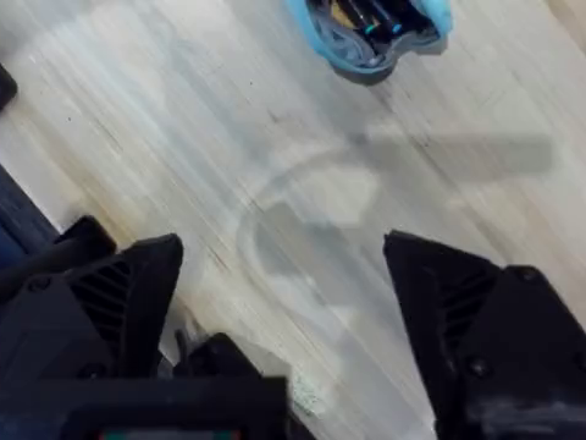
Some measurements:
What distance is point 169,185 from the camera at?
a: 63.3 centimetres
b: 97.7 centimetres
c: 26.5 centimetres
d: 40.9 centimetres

d: 40.9 centimetres

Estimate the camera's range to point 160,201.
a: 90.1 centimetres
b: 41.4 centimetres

b: 41.4 centimetres

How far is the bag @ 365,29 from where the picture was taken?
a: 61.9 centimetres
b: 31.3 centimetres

b: 31.3 centimetres

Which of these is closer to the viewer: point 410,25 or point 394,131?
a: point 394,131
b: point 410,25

b: point 410,25

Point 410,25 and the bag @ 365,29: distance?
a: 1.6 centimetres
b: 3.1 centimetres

b: 3.1 centimetres

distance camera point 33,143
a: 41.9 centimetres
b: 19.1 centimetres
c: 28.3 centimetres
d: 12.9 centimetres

a: 41.9 centimetres

